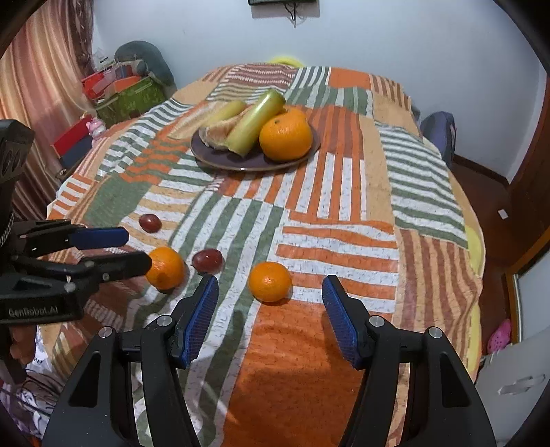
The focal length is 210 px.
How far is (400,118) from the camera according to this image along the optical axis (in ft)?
1.220

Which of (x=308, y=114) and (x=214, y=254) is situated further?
(x=308, y=114)

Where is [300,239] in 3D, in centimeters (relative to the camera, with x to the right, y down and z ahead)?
(2.9, 1.1, 19.7)

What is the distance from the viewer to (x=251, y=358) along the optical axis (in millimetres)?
130

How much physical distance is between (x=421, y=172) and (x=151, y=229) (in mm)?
369

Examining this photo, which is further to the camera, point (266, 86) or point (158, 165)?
point (266, 86)

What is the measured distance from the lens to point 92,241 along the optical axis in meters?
0.135

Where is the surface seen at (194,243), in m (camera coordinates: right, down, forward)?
(-0.073, 0.015, 0.199)

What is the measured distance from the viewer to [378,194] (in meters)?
0.230

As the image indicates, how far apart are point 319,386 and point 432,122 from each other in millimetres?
1462

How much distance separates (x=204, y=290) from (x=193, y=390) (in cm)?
7.6

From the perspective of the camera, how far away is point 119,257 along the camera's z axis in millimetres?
114

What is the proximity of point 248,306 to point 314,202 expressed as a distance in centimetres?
13.5

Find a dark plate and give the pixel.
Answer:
[220, 162]

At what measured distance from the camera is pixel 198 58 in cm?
111.2

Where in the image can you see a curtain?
(41, 103)

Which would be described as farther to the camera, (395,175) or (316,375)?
(395,175)

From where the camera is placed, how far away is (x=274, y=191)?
0.795 ft

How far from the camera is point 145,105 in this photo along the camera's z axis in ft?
3.971
